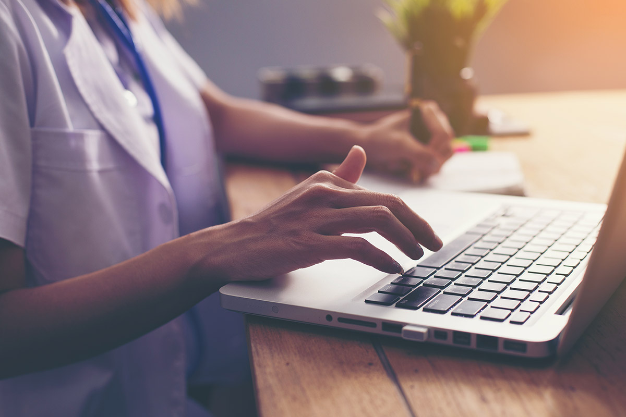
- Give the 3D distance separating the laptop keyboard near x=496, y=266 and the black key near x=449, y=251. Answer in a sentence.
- It comes to 42 millimetres.
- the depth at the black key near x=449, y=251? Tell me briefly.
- Maybe 501 millimetres.
